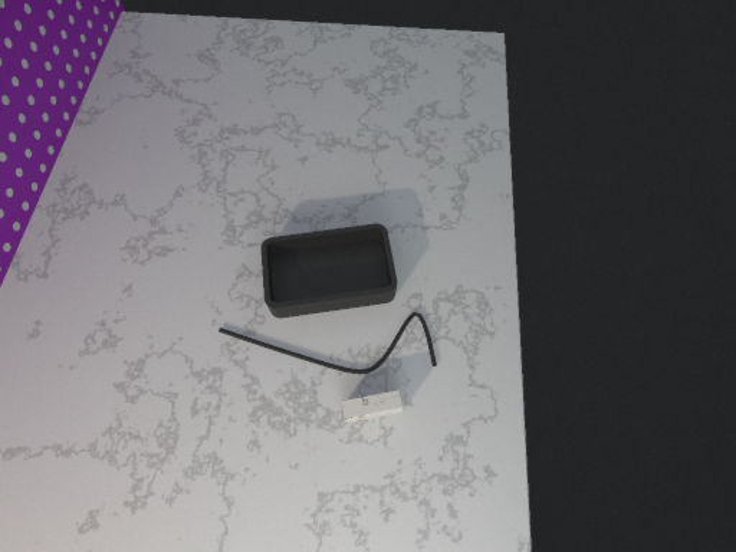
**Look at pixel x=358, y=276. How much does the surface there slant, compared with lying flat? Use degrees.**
approx. 0 deg

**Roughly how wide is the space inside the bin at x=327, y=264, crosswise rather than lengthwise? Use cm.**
approx. 10cm

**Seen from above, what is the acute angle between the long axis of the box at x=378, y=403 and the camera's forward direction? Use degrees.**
approx. 79 deg

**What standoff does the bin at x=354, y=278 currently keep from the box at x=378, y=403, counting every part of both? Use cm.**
approx. 14cm

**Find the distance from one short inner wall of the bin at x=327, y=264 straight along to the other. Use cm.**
approx. 18cm

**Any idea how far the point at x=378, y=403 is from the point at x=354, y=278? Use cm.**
approx. 20cm

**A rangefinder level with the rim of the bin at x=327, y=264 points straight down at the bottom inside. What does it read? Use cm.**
approx. 3cm

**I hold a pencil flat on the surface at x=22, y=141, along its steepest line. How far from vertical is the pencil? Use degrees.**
approx. 0 deg

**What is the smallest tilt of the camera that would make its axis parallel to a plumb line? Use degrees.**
approx. 25 deg

